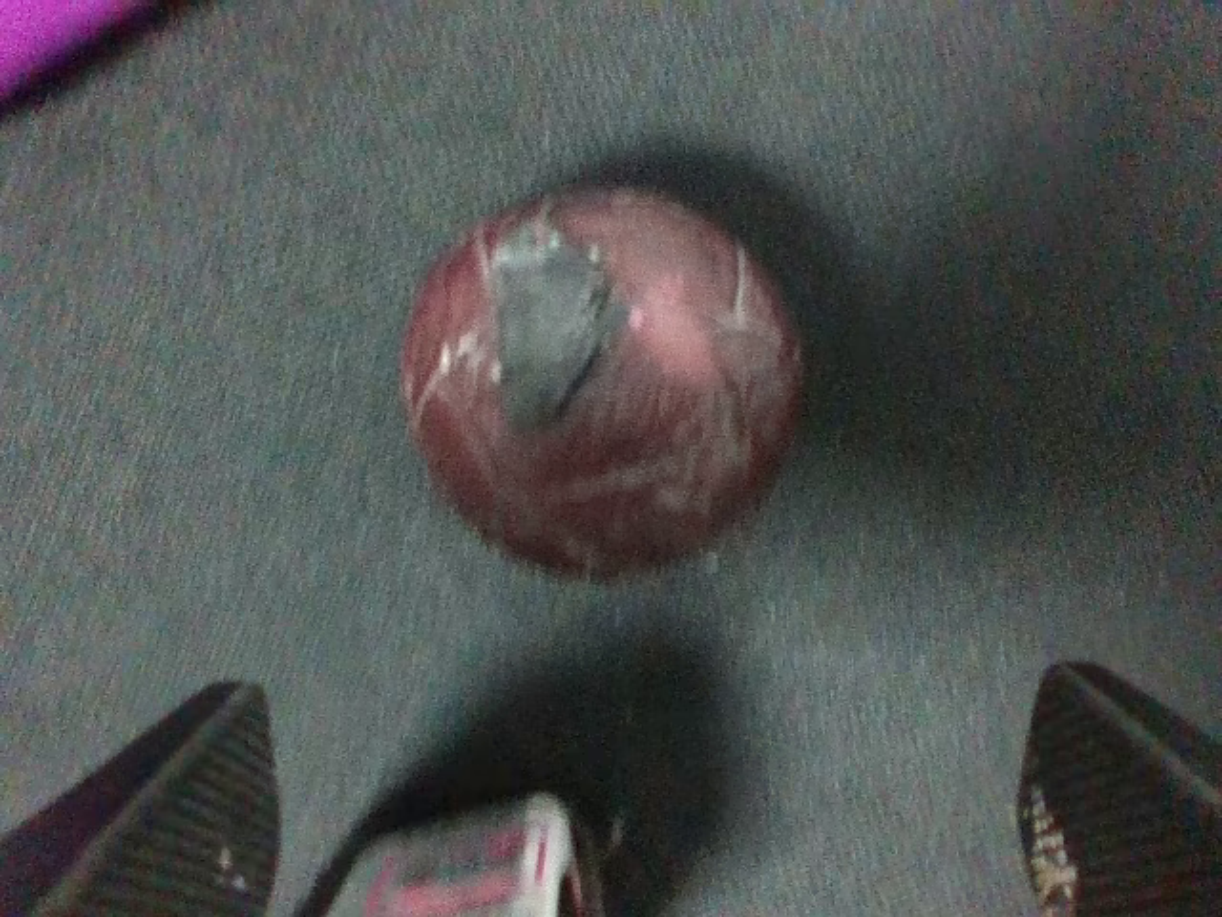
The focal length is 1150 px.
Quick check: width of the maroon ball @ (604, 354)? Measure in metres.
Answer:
Looks like 0.05 m.
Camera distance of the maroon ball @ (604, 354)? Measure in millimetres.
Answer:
Its depth is about 143 mm.
